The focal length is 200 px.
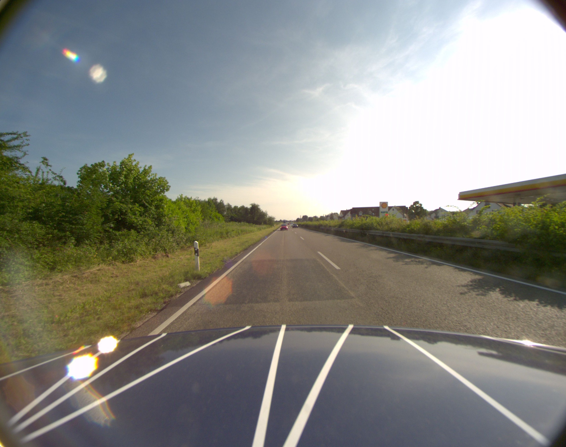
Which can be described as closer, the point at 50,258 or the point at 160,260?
the point at 50,258

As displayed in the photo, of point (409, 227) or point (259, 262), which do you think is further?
point (409, 227)

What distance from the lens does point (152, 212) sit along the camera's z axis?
41.9ft

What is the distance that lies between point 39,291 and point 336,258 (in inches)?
381

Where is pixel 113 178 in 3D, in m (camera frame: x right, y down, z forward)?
(-10.44, -2.88, 12.13)

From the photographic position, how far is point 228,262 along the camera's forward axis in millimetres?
8992

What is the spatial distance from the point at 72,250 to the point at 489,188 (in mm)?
36620

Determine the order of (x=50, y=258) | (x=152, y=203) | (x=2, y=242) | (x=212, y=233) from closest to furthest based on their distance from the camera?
(x=2, y=242) → (x=50, y=258) → (x=152, y=203) → (x=212, y=233)

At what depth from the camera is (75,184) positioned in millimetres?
9376

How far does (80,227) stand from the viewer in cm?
879

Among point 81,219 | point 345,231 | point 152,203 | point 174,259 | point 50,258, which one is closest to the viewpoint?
point 50,258

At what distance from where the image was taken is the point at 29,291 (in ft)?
17.3

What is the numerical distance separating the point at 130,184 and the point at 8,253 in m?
8.54

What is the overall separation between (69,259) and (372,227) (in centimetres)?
1695

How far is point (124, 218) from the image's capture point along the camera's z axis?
1204 cm

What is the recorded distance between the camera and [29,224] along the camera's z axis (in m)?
7.81

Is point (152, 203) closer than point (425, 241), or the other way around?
point (425, 241)

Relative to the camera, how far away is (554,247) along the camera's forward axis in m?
4.68

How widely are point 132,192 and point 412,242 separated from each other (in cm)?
1748

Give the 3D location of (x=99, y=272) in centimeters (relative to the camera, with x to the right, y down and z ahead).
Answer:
(-674, 170, 724)

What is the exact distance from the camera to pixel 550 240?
4.68m

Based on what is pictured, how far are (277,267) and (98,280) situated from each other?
19.5 feet

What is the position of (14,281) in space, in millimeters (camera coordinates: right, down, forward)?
(-7245, 1510, 5341)
